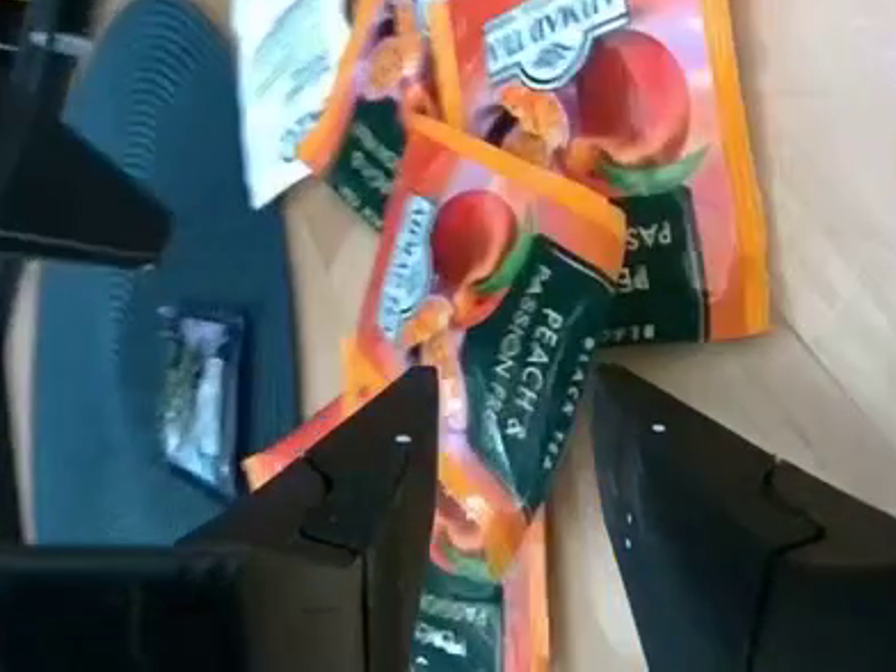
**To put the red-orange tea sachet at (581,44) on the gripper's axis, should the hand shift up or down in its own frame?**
Up.

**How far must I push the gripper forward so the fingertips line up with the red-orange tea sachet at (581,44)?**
2.8 centimeters.

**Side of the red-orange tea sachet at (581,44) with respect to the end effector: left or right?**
Right.

